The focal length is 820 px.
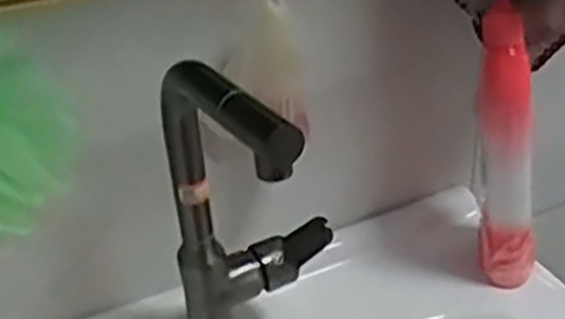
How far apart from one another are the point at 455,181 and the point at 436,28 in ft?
0.599

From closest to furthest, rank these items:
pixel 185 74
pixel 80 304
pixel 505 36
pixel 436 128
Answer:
1. pixel 185 74
2. pixel 505 36
3. pixel 80 304
4. pixel 436 128

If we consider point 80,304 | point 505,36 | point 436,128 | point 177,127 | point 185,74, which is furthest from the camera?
point 436,128

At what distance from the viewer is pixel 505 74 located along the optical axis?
2.137 feet

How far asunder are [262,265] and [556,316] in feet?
0.883

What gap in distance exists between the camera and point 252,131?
0.446 metres

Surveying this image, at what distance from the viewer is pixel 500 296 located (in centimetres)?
74.3

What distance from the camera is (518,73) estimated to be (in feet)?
2.125

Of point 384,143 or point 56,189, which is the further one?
point 384,143

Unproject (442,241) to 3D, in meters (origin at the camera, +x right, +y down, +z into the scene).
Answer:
(0.167, 0.084, 0.841)

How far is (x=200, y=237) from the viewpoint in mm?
628

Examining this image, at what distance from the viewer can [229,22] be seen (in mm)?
652

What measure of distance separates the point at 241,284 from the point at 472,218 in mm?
268

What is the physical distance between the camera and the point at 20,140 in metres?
0.510

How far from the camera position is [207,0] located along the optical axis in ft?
2.119

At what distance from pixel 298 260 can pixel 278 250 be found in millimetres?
33

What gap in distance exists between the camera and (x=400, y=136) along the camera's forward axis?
84.0 centimetres

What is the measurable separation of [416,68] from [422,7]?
0.067m

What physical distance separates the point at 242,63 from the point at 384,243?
235mm

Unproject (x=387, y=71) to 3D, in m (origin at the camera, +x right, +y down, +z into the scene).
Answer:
(0.103, -0.085, 0.799)

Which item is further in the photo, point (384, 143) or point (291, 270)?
point (384, 143)

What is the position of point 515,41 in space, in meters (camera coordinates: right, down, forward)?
(0.184, -0.093, 0.640)

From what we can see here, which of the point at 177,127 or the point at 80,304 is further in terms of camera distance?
the point at 80,304
